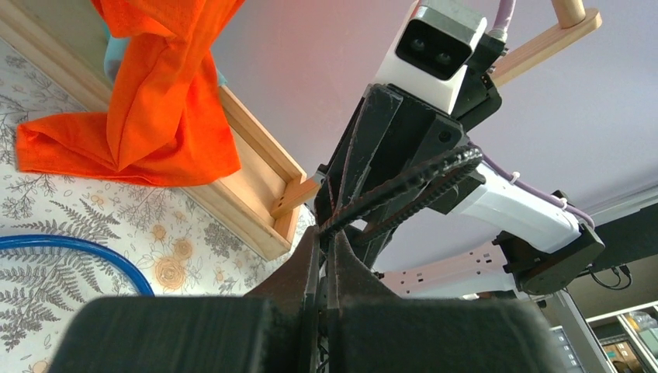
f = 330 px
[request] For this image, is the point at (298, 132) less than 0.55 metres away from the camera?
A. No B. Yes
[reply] A
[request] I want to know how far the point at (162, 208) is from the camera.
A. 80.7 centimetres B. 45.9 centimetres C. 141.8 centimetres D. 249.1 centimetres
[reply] B
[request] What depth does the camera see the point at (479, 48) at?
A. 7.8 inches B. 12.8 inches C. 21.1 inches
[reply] A
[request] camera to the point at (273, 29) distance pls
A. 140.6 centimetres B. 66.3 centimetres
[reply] B
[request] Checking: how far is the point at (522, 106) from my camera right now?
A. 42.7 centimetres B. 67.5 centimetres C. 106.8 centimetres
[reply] B
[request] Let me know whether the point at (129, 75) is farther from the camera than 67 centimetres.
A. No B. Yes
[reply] A
